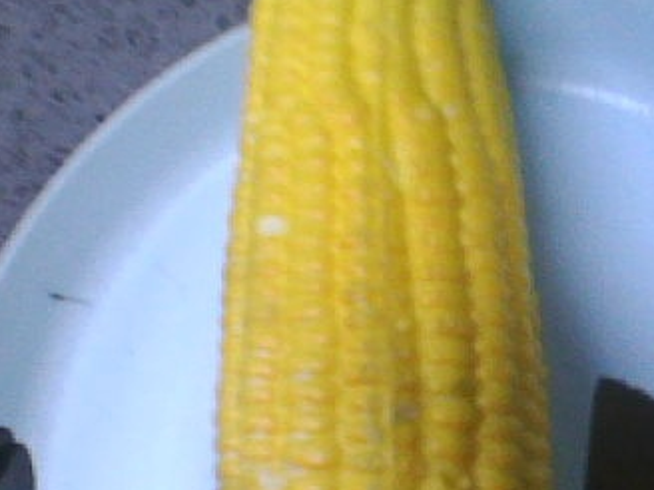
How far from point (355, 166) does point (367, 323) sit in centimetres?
2.3

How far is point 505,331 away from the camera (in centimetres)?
13.9

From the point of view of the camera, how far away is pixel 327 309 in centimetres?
13.5

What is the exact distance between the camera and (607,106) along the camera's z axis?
0.185 metres

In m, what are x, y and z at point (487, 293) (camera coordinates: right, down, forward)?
(0.023, 0.007, 0.139)

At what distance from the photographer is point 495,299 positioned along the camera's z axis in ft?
0.458

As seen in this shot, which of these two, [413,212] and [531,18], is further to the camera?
[531,18]

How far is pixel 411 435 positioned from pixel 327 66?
2.23 inches

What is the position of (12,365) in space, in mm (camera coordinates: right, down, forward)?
(-62, 24, 192)

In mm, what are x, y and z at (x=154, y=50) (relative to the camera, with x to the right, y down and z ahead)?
(-40, -45, 227)

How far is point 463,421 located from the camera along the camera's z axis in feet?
0.431

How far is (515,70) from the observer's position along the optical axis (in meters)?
0.192

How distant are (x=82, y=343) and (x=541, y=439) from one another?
9.8 cm

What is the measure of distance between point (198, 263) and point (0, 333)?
41 millimetres

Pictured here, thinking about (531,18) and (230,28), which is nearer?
(531,18)

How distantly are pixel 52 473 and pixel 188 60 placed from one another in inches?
3.36

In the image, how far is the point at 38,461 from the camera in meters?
0.191

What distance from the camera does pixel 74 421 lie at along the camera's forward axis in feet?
0.634

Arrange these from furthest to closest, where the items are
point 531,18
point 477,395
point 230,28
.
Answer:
point 230,28 → point 531,18 → point 477,395

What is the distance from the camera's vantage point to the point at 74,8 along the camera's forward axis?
0.238 m

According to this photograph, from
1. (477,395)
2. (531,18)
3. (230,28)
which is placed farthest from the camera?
(230,28)

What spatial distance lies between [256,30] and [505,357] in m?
0.067

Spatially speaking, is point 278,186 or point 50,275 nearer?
point 278,186
